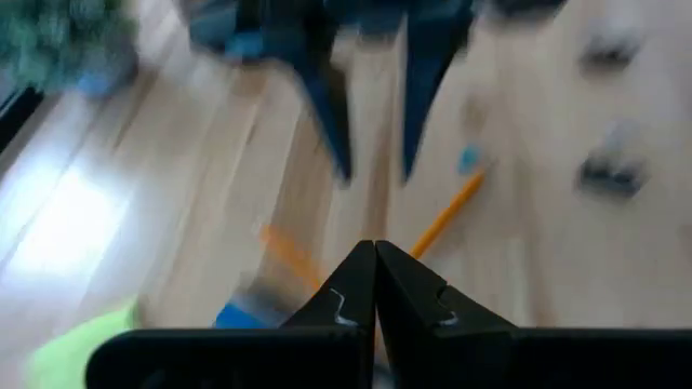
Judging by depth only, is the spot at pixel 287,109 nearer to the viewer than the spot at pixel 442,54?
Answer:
no
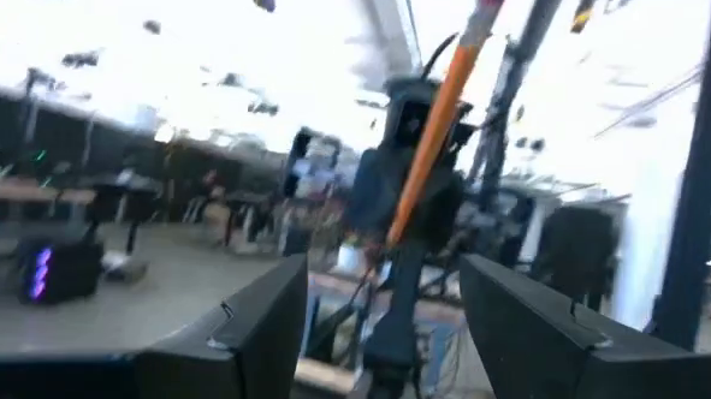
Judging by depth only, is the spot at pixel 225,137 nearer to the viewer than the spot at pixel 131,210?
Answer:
no
